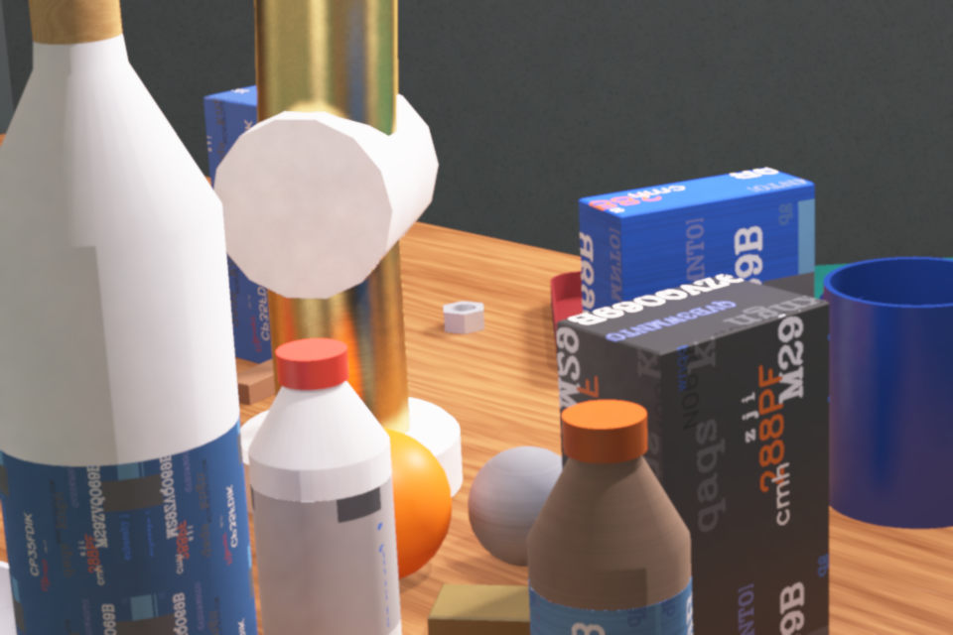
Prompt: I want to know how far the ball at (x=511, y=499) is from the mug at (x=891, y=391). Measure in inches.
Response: 7.5

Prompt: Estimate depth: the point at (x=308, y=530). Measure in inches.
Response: 35.2

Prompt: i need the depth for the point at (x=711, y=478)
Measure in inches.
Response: 33.2

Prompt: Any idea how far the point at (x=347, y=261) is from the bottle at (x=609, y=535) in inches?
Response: 12.7

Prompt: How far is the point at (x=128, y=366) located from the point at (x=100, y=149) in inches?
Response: 2.9

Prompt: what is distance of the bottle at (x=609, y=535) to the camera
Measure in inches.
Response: 29.5

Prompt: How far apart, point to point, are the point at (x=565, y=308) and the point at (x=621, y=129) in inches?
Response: 89.2

